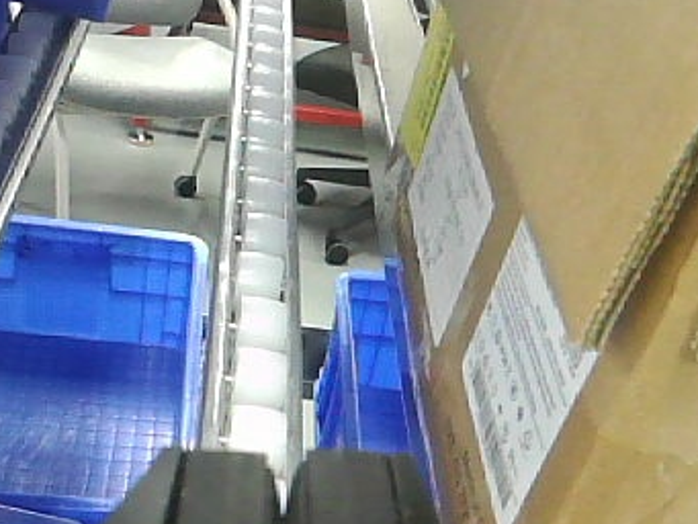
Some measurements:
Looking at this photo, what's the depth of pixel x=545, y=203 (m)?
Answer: 0.264 m
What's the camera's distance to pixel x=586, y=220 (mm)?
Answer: 236 mm
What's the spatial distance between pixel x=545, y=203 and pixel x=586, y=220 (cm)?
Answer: 2.9 cm
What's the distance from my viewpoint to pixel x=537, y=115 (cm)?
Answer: 28.6 cm
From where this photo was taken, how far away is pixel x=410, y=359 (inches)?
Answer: 16.6 in
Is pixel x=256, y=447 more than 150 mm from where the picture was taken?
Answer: yep
